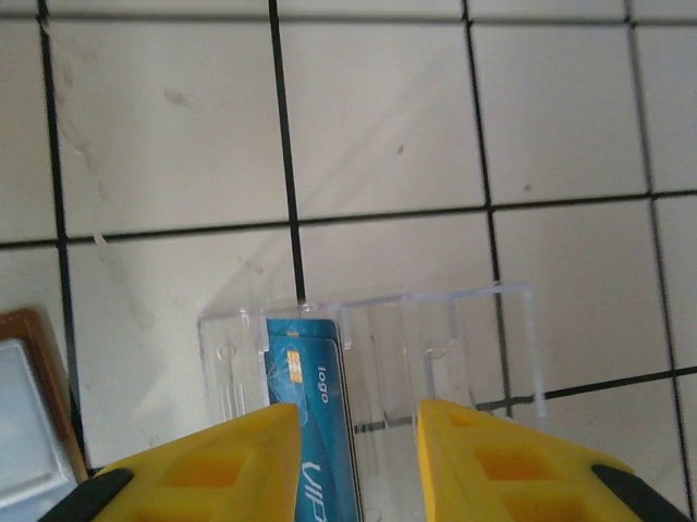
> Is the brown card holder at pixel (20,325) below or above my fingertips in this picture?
Above.
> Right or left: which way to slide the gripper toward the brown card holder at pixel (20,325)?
Left.
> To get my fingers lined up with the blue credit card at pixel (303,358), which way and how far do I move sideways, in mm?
Left by 17 mm.
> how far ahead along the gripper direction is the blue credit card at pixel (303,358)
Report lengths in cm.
About 4.6 cm.
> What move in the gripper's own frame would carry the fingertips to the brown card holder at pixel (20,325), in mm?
Left by 138 mm; down by 29 mm; forward by 78 mm.
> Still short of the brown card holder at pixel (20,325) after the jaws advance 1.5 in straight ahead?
Yes.
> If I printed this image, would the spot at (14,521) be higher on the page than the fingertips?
No.
